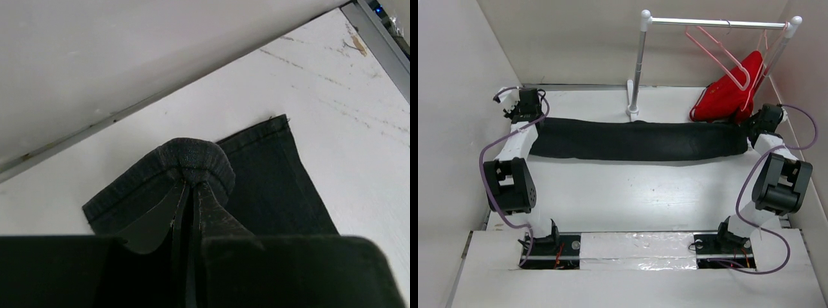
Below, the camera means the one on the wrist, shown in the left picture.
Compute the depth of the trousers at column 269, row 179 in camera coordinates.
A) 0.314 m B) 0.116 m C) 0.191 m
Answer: A) 0.314 m
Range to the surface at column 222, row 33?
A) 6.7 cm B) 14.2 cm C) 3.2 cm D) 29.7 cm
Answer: D) 29.7 cm
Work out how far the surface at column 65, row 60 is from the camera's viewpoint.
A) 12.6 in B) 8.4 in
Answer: B) 8.4 in
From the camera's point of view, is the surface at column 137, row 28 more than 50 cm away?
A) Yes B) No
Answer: B) No
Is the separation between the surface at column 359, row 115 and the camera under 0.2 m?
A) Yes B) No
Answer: B) No
